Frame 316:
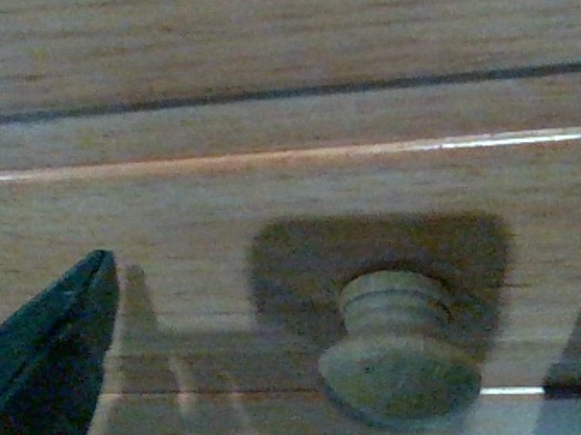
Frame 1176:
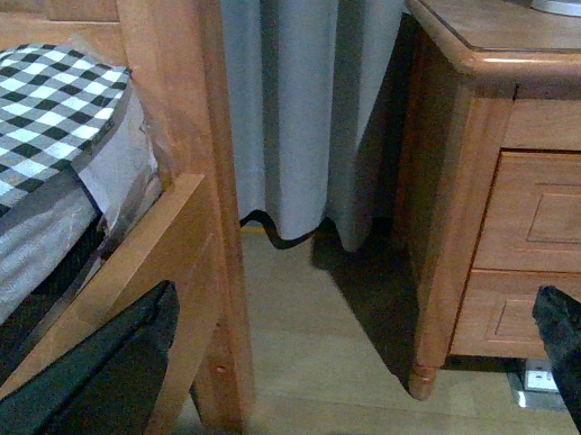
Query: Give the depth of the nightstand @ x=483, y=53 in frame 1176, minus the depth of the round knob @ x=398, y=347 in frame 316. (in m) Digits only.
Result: 0.260
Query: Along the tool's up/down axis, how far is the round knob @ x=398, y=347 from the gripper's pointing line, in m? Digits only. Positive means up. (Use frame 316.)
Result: -0.005
